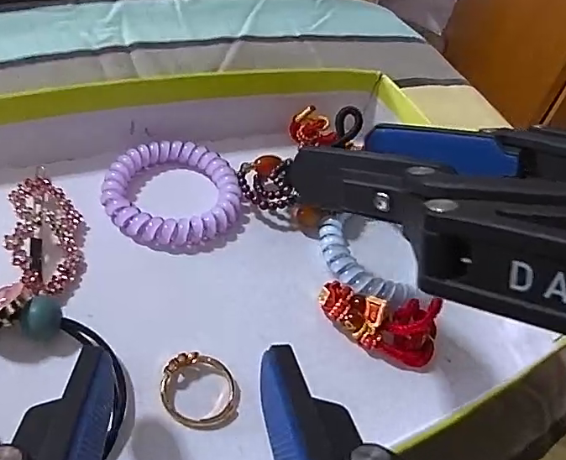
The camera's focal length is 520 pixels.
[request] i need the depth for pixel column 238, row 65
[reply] 26.9 centimetres
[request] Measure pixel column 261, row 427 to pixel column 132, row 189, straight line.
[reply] 10.1 centimetres
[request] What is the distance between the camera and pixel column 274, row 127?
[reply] 22.9 centimetres
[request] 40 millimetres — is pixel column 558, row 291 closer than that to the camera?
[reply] no
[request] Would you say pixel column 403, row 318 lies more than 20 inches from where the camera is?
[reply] no
